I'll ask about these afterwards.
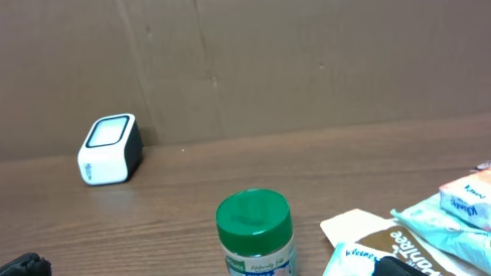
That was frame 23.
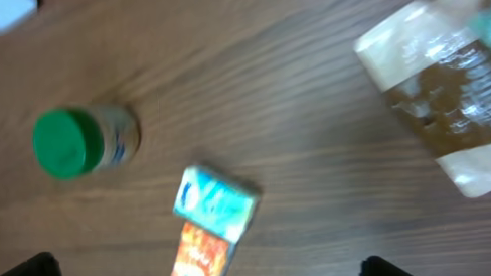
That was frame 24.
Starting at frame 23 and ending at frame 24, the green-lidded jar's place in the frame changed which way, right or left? left
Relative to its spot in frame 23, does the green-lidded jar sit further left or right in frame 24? left
